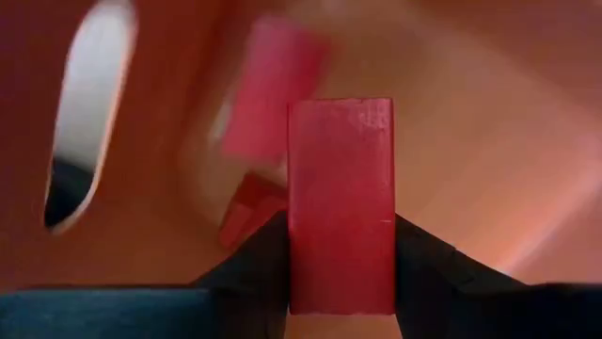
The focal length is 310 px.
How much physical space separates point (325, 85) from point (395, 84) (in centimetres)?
3.9

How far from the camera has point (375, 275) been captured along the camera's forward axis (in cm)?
7.7

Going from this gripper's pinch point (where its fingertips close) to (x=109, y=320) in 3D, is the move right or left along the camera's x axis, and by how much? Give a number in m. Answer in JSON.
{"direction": "left", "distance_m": 0.033}

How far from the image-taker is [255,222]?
0.553 ft

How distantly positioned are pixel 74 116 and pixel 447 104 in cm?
20.7

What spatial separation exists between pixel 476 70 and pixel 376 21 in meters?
0.062

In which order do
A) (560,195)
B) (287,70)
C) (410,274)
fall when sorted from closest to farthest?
(410,274)
(287,70)
(560,195)

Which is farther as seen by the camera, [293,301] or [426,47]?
[426,47]

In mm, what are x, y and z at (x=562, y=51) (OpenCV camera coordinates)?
(138, -64, 160)

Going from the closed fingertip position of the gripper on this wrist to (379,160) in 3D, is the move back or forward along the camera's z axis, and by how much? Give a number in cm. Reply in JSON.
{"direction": "back", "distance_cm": 3.3}

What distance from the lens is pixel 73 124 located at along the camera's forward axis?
0.166 meters

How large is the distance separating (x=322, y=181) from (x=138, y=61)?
12.6 centimetres

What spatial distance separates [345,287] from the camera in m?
0.078

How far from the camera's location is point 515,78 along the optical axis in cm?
16.6

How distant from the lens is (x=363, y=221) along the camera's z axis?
0.253 feet

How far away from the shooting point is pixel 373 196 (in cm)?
7.7

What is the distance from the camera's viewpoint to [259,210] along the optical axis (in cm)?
16.9

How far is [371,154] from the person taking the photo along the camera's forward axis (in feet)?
0.252

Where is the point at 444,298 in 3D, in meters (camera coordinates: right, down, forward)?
(0.027, 0.024, 0.057)

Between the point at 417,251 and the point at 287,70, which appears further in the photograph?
the point at 287,70

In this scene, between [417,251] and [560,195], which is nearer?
[417,251]

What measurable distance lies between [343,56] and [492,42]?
0.259 feet

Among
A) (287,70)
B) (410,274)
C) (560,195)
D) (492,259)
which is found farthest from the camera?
(492,259)

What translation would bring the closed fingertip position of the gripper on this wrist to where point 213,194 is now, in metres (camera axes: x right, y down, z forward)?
(-0.065, -0.006, 0.076)

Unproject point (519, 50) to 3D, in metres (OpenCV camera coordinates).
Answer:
(0.115, -0.065, 0.160)

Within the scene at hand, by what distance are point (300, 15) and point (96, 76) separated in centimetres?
10.9

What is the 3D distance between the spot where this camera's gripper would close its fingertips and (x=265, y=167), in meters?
0.082
